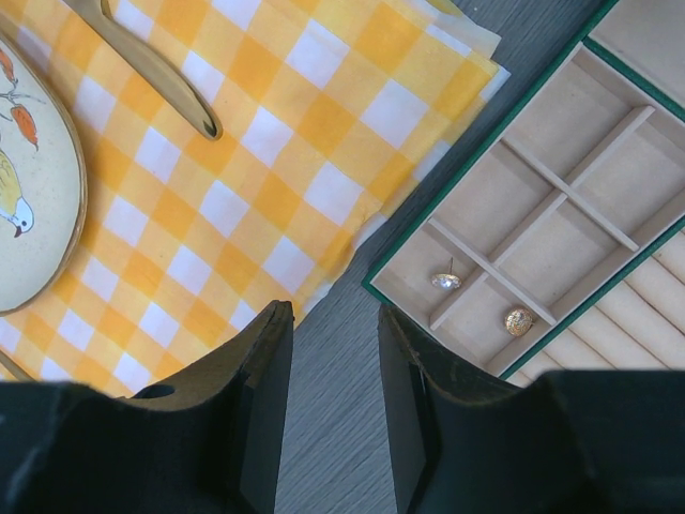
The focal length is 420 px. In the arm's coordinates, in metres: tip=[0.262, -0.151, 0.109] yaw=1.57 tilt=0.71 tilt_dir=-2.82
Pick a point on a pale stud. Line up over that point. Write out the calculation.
Pale stud: pixel (445, 281)
Spot straight below the gripper: (372, 266)
Offset right in the picture ≈ 0.037 m
Offset up in the picture ≈ -0.008 m
Picture right, in the arm's axes = (cos(yaw), sin(yaw)) = (cos(1.57), sin(1.57)) = (0.001, 1.000)
Picture up, in the arm's axes = (-sin(yaw), cos(yaw)) = (-1.000, 0.001)
Move = offset right × picture right + offset up × picture up = 0.037 × (0.001, 1.000) + (-0.008) × (-1.000, 0.001) = (0.008, 0.037) m
New position = tip + move = (0.262, -0.151) + (0.008, 0.037) = (0.270, -0.114) m
Distance to move = √(0.008² + 0.037²) = 0.038 m
Lined up before the move (within 0.02 m)? 0.038 ≥ 0.02, so no
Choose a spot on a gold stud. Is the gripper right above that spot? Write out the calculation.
Gold stud: pixel (518, 320)
Spot straight below the gripper: (372, 266)
Offset right in the picture ≈ 0.075 m
Offset up in the picture ≈ -0.027 m
Picture right, in the arm's axes = (cos(yaw), sin(yaw)) = (cos(1.57), sin(1.57)) = (0.001, 1.000)
Picture up, in the arm's axes = (-sin(yaw), cos(yaw)) = (-1.000, 0.001)
Move = offset right × picture right + offset up × picture up = 0.075 × (0.001, 1.000) + (-0.027) × (-1.000, 0.001) = (0.027, 0.075) m
New position = tip + move = (0.262, -0.151) + (0.027, 0.075) = (0.289, -0.076) m
Distance to move = √(0.027² + 0.075²) = 0.080 m
Lined up (within 0.02 m)? 0.080 ≥ 0.02, so no
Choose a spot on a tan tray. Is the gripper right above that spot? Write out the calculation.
Tan tray: pixel (599, 230)
Spot straight below the gripper: (372, 266)
Offset right in the picture ≈ 0.108 m
Offset up in the picture ≈ 0.021 m
Picture right, in the arm's axes = (cos(yaw), sin(yaw)) = (cos(1.57), sin(1.57)) = (0.001, 1.000)
Picture up, in the arm's axes = (-sin(yaw), cos(yaw)) = (-1.000, 0.001)
Move = offset right × picture right + offset up × picture up = 0.108 × (0.001, 1.000) + 0.021 × (-1.000, 0.001) = (-0.021, 0.108) m
New position = tip + move = (0.262, -0.151) + (-0.021, 0.108) = (0.241, -0.043) m
Distance to move = √((-0.021)² + 0.108²) = 0.110 m
Lined up (within 0.02 m)? 0.110 ≥ 0.02, so no
